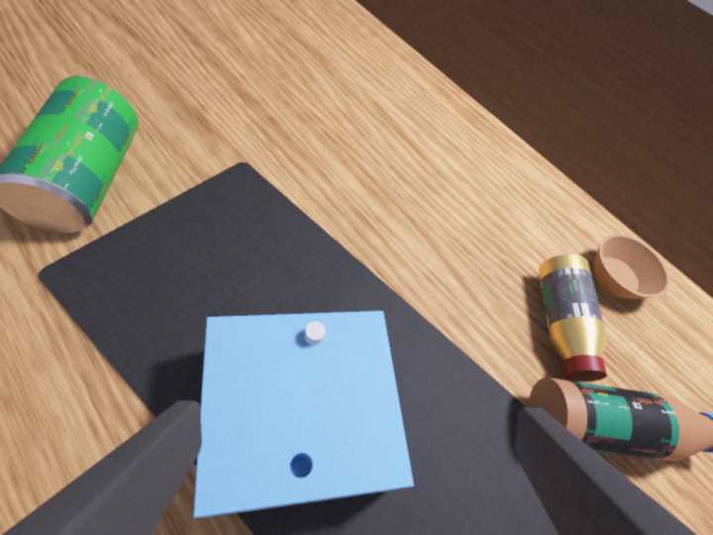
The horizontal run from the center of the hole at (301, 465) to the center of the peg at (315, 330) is 77 mm.
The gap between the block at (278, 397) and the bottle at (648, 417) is 121 mm.
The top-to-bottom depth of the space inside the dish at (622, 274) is 23 mm.
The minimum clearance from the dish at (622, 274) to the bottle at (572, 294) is 22 mm.
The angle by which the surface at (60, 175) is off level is 36°.
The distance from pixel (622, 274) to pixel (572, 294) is 120 mm.
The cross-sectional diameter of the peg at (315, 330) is 13 mm.
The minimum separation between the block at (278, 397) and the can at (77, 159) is 139 mm.
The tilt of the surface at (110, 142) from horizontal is 67°.
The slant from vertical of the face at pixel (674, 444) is 46°.
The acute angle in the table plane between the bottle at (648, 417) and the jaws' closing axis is 3°.
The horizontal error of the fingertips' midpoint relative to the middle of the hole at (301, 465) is 7 mm.
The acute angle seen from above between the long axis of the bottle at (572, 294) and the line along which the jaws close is 85°.
